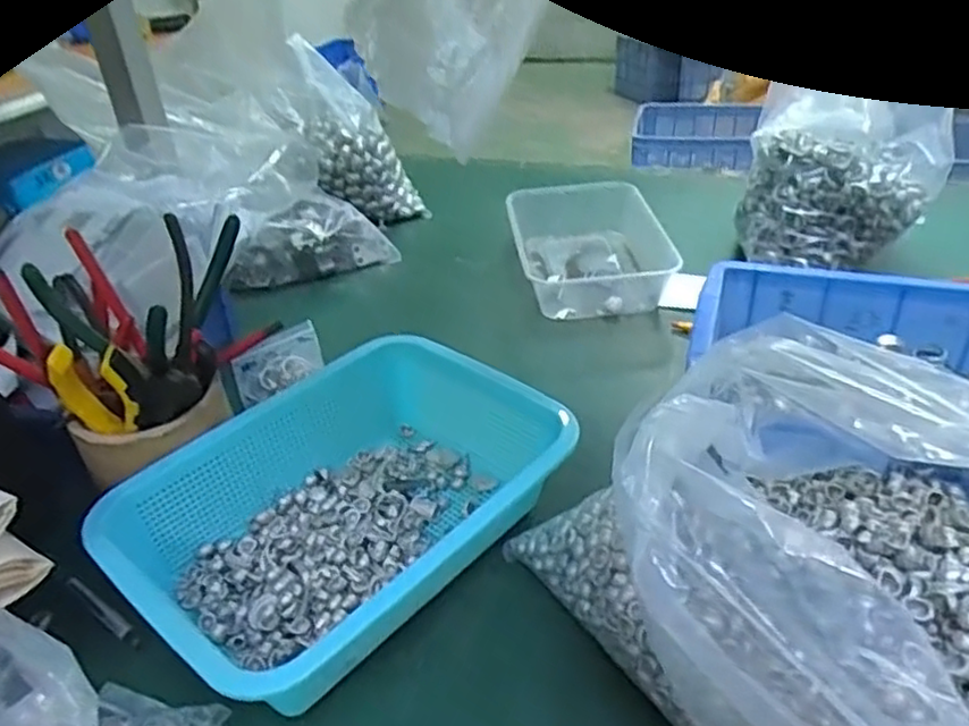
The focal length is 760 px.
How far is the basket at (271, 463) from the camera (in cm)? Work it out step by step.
Opposite edges: (166, 642), (480, 361)
Actual size ≈ 27.5 cm
Apparent size = sqrt((480 - 166)^2 + (642 - 361)^2) = 421 px
Distance from the camera = focal length * actual size / apparent size = 760 * 27.5 / 421 = 49.6 cm
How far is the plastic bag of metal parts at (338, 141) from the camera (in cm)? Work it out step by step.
Opposite edges: (296, 34), (379, 225)
Actual size ≈ 23.7 cm
Apparent size = sqrt((379 - 296)^2 + (225 - 34)^2) = 208 px
Distance from the camera = focal length * actual size / apparent size = 760 * 23.7 / 208 = 86.6 cm
